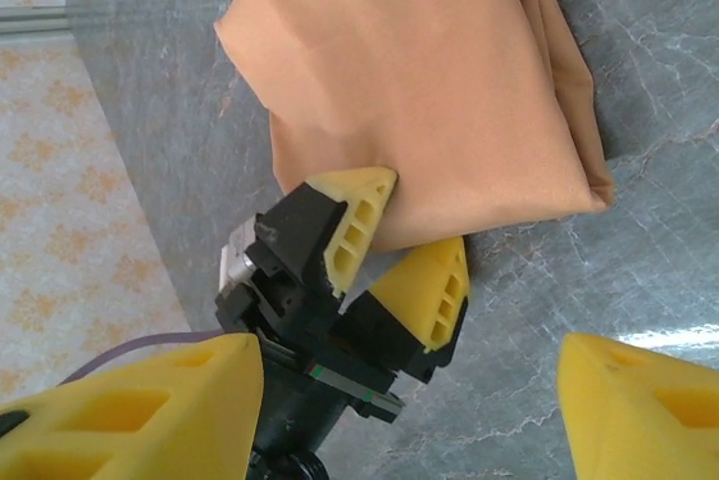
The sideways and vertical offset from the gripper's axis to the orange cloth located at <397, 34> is 0cm to the left and 3cm up.
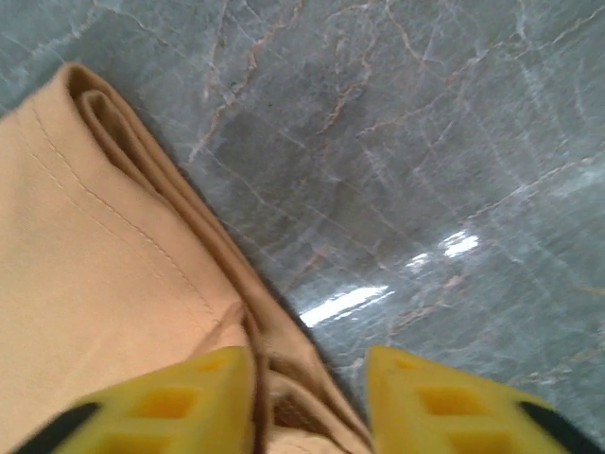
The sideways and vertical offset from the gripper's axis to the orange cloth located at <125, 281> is 6cm to the left and 1cm up.
